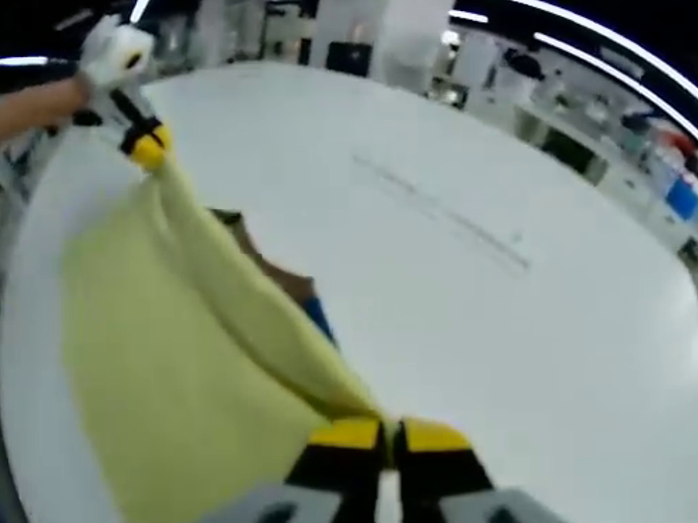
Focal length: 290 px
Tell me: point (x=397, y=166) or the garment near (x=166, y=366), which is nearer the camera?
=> garment near (x=166, y=366)
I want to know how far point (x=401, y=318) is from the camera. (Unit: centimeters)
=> 22.0
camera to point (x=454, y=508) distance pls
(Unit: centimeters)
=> 4.5
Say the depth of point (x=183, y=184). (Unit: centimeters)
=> 24.5
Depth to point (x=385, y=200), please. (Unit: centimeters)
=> 34.2
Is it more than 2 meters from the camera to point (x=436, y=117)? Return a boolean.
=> False
